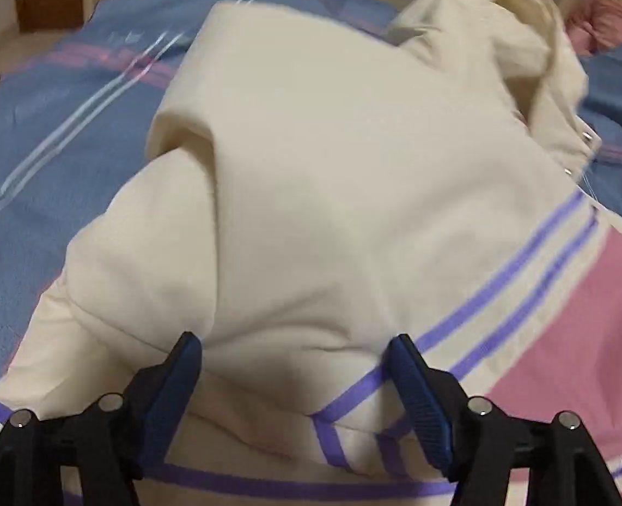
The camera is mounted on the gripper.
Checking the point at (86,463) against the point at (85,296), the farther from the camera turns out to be the point at (85,296).
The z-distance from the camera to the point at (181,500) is 8.4 cm.
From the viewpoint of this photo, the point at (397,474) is 10.6 cm away.
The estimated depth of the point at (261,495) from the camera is 9.2 cm.
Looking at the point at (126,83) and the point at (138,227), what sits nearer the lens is the point at (138,227).
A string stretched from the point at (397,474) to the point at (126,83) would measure 27.3 cm.
